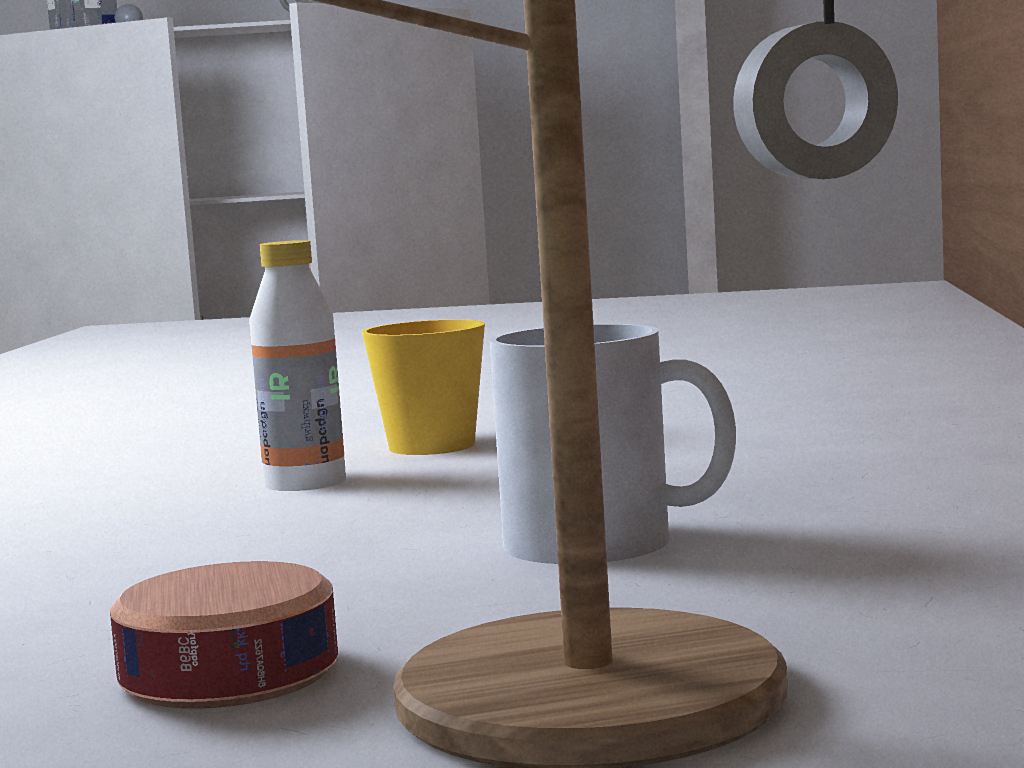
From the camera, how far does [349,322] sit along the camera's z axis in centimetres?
190.8

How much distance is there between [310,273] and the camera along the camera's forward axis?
98.7 centimetres

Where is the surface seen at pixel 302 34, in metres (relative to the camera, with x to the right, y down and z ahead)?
(-0.281, -0.470, 2.231)

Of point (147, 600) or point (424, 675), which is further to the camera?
point (147, 600)

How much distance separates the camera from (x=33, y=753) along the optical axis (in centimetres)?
57.3

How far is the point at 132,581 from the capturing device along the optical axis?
0.798m

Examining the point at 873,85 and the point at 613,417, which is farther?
the point at 613,417

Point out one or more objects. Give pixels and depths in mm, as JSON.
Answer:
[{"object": "can", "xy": [224, 634], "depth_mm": 600}, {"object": "mug", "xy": [621, 440], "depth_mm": 772}]

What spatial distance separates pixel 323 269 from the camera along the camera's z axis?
2.281 meters

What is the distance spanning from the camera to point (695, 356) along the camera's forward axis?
4.743 ft

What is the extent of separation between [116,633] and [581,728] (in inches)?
7.72

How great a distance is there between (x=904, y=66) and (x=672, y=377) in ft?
9.209

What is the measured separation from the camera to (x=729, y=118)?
3.410 meters

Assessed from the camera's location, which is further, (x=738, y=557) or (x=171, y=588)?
(x=738, y=557)

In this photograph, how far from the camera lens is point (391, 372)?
1.062 m

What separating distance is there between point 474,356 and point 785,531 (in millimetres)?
317

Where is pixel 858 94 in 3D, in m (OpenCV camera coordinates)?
(0.124, -0.104, 0.595)

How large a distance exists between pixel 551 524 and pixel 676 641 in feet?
0.588
